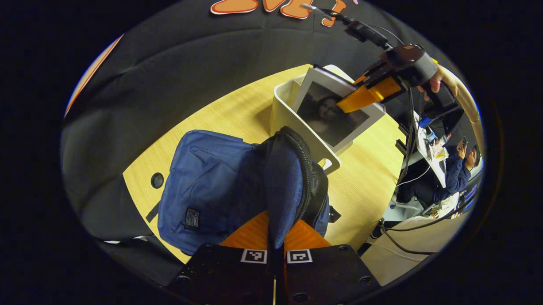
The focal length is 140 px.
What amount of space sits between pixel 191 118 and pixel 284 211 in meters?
0.486

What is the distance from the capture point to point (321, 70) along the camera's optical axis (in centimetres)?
19.0

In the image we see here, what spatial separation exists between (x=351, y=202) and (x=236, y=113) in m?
0.505

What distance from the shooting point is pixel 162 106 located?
0.288 meters

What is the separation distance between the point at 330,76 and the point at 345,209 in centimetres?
39.6

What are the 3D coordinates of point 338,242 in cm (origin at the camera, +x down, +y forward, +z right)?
(30.1, 30.3, 19.9)

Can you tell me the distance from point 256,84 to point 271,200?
57.9 centimetres

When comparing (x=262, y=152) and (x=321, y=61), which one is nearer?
(x=262, y=152)

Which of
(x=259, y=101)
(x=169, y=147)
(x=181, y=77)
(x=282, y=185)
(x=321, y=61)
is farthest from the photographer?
(x=321, y=61)

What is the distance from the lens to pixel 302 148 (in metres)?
0.123

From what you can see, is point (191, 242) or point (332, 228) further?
point (332, 228)

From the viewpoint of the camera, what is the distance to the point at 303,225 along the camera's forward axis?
0.338 feet

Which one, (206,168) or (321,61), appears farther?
(321,61)

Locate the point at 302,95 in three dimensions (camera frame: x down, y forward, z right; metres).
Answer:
(-0.134, 0.265, 0.065)

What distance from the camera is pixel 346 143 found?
10.84 inches

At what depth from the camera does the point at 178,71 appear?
231mm

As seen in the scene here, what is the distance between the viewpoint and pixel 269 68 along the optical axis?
51.9 centimetres

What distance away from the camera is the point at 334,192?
37.6 cm

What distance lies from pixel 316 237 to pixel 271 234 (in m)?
0.034

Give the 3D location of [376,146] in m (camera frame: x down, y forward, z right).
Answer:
(-0.028, 0.475, 0.438)

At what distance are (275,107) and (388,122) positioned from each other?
692 mm

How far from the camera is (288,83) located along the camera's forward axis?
1.007 feet

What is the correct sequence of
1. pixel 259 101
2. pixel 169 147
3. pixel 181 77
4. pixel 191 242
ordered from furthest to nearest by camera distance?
pixel 259 101 → pixel 169 147 → pixel 181 77 → pixel 191 242
